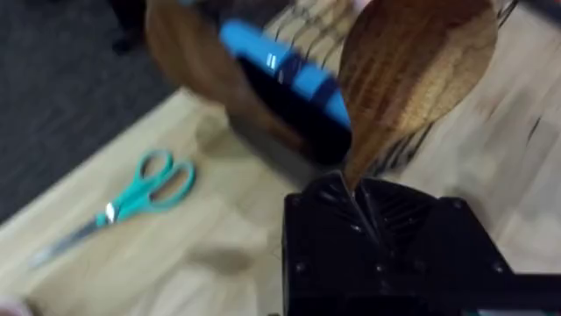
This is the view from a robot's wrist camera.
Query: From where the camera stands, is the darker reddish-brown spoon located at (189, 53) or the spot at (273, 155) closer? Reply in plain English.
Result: Checking the darker reddish-brown spoon located at (189, 53) against the spot at (273, 155), the one with less depth is the darker reddish-brown spoon located at (189, 53).
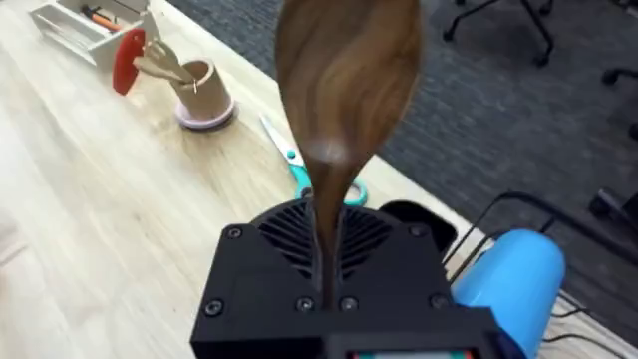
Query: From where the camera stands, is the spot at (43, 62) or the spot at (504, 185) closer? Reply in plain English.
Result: Checking the spot at (43, 62) against the spot at (504, 185), the one with less depth is the spot at (43, 62).
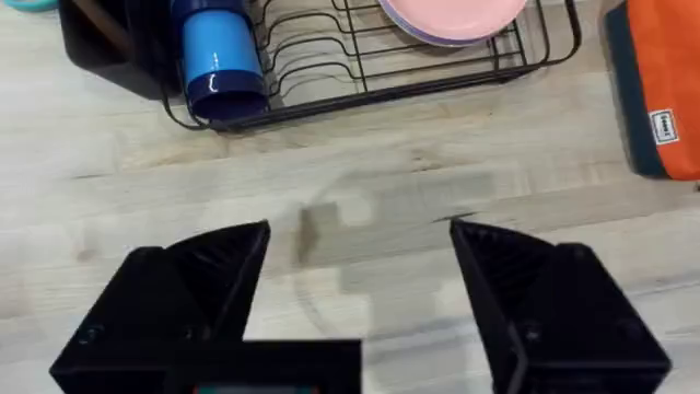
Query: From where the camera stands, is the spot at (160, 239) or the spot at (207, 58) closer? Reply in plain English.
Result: Checking the spot at (160, 239) against the spot at (207, 58), the one with less depth is the spot at (207, 58).
